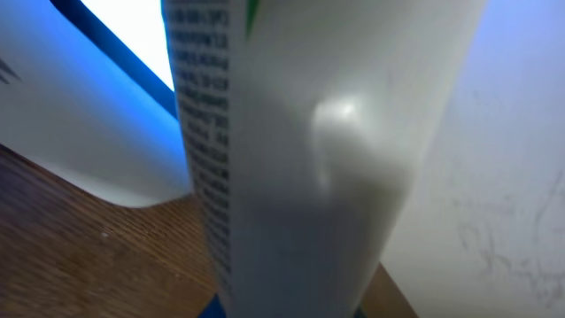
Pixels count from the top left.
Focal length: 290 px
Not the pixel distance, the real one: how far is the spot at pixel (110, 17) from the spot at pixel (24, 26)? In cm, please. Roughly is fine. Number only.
2
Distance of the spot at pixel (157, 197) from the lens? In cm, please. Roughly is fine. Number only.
11
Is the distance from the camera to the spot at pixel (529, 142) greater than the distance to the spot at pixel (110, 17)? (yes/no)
yes
